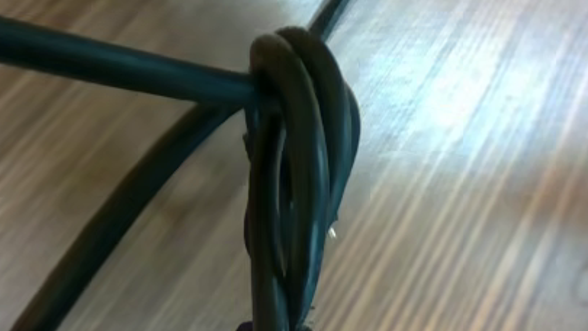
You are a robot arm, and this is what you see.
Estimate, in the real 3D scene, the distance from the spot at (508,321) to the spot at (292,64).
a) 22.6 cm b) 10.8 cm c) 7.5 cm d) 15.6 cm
a

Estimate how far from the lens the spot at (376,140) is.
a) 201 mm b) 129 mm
a

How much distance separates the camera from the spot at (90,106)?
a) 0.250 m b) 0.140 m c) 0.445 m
b

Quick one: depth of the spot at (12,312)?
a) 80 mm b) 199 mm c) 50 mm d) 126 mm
d

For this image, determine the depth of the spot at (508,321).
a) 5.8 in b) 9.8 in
b

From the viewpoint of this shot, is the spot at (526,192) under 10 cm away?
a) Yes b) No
b

